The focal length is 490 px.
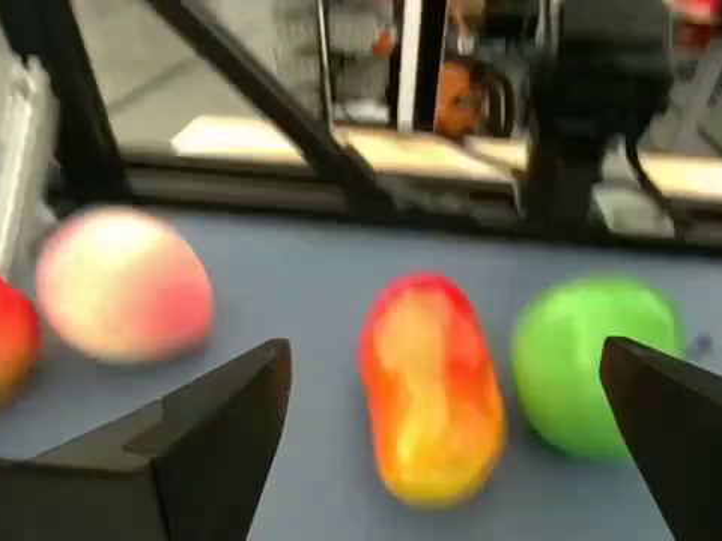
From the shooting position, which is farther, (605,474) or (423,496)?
(605,474)

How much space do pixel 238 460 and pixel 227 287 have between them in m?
0.230

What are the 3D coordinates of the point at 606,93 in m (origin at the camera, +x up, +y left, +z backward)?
(0.105, -0.146, -0.276)

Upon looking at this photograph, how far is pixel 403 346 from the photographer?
19.0 centimetres

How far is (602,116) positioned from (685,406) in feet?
0.849

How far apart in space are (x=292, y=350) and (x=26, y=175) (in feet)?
0.704

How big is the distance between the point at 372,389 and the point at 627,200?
0.255 metres

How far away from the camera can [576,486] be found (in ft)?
0.645

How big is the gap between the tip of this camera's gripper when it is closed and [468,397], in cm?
7.8

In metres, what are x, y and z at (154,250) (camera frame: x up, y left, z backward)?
(0.010, 0.098, -0.240)

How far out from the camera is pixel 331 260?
12.56 inches

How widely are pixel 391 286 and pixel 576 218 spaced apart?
139mm

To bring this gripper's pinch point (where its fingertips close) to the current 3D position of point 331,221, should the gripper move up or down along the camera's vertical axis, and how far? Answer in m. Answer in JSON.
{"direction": "up", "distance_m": 0.054}

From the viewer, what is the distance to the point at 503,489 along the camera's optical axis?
197 millimetres

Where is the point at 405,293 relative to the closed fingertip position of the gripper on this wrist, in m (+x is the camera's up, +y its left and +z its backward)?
(0.009, -0.001, -0.105)

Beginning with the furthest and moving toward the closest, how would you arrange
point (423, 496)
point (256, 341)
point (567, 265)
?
point (567, 265) > point (256, 341) > point (423, 496)

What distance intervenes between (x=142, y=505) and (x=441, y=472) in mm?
129

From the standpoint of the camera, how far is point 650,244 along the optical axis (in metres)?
0.314

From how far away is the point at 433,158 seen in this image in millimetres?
403

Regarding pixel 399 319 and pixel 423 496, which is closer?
pixel 423 496

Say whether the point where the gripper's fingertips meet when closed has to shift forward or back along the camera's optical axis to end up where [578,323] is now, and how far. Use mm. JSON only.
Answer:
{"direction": "forward", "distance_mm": 76}

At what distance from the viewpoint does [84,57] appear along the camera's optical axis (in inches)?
13.38

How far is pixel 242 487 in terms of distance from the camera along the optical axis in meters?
0.083

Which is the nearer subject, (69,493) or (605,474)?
(69,493)

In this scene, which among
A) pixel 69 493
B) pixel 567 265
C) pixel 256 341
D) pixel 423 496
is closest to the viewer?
pixel 69 493

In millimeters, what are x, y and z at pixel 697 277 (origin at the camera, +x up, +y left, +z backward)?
(-4, -218, -296)

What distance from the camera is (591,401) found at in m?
0.174
